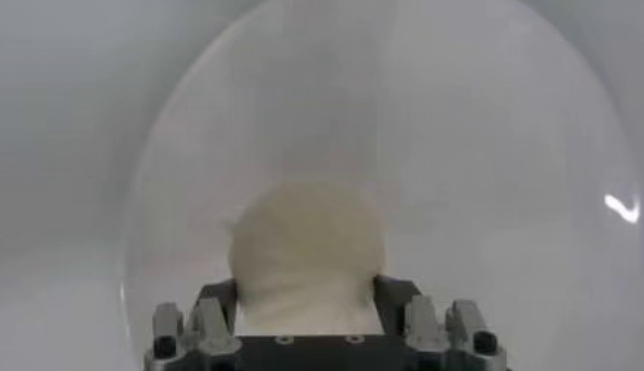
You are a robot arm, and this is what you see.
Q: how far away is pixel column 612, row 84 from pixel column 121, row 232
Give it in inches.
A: 12.7 inches
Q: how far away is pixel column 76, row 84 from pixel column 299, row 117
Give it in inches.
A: 4.6 inches
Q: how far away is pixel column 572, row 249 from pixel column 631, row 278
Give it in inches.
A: 2.1 inches
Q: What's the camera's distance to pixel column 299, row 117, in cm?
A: 26.8 centimetres
